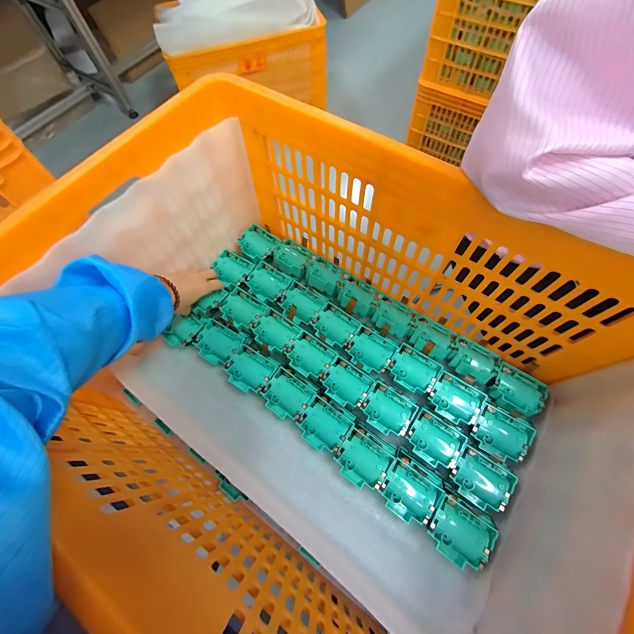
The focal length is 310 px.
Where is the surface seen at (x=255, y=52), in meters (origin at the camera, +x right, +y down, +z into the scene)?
(-0.243, -1.050, 1.228)

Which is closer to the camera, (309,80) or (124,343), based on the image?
(124,343)

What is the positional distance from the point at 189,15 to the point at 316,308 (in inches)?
50.60

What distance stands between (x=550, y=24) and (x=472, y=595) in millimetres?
584

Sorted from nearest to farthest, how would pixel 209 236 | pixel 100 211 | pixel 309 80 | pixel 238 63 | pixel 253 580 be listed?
1. pixel 253 580
2. pixel 100 211
3. pixel 209 236
4. pixel 238 63
5. pixel 309 80

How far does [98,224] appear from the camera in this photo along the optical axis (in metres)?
0.38

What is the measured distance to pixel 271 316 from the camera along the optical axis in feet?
1.79

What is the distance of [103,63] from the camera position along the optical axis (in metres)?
1.56

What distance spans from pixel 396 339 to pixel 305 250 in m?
0.25

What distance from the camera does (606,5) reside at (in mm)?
206

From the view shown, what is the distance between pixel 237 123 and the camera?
1.458 ft

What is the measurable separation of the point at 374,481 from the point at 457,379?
20.3cm

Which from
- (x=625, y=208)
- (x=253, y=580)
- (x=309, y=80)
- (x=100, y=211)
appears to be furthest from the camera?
(x=309, y=80)

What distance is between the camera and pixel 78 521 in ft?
0.72

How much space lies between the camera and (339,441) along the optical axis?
0.46 m

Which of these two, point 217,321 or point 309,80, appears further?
point 309,80

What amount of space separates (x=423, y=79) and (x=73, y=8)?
1472mm

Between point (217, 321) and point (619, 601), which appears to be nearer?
point (619, 601)

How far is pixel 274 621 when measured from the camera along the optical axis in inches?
10.92

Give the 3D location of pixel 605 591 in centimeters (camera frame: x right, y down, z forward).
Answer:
(24.1, 22.9, 25.8)

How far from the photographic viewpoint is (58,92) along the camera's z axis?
148.5 cm

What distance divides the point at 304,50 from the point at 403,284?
129.4 centimetres

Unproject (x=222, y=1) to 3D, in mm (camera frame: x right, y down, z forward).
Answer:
(-336, -1128, 1104)
